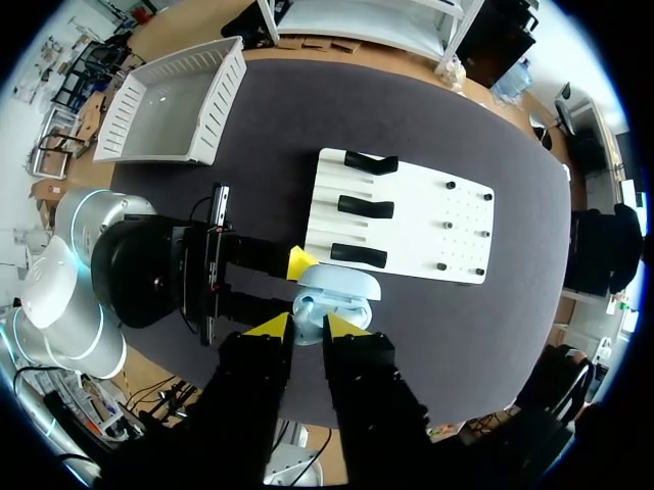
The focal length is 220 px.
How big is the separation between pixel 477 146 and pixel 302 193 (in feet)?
1.03

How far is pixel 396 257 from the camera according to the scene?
280 mm

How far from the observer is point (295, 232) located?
0.30 meters

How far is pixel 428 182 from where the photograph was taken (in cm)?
27.4

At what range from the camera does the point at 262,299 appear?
156 millimetres

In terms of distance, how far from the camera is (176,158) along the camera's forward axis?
0.769 feet

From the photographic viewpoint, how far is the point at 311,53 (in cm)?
101.3

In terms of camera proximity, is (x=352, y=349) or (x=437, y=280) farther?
(x=437, y=280)

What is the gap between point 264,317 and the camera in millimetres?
147

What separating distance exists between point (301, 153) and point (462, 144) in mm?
267

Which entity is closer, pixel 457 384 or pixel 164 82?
pixel 457 384

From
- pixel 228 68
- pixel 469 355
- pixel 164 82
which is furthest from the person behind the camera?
pixel 164 82

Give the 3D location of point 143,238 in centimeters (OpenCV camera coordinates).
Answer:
(-10.1, 0.0, 9.8)

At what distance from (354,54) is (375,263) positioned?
1.43 meters

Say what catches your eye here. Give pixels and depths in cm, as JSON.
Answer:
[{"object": "case", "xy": [332, 298], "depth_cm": 12.0}]

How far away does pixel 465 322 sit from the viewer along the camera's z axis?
0.28 meters

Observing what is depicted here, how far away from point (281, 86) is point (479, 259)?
43.2 cm

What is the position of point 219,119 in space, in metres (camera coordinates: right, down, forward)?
(-0.152, -0.189, 0.284)
